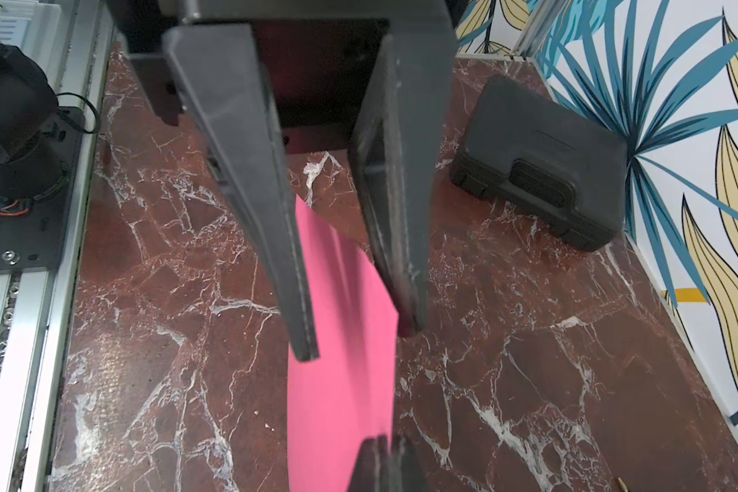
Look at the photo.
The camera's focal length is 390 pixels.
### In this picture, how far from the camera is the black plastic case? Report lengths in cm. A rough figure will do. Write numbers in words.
fifty-four centimetres

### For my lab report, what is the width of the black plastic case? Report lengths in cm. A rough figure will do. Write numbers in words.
twenty-three centimetres

